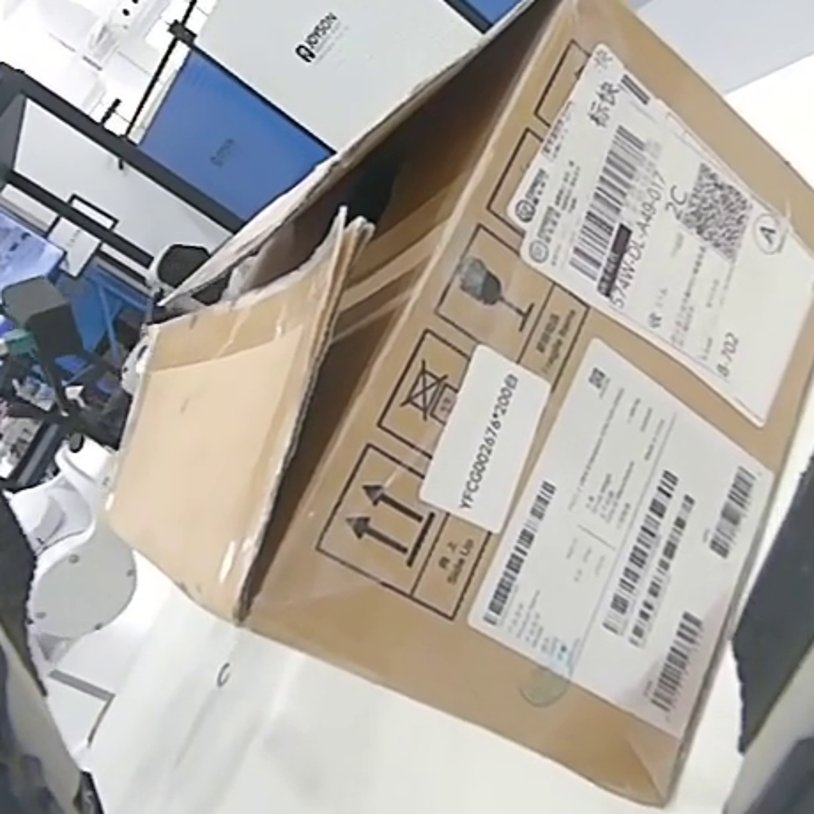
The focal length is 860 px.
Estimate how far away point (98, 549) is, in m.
0.57
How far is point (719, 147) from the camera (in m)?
0.31
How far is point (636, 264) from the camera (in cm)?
29.0
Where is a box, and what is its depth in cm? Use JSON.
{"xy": [537, 331], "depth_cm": 26.9}
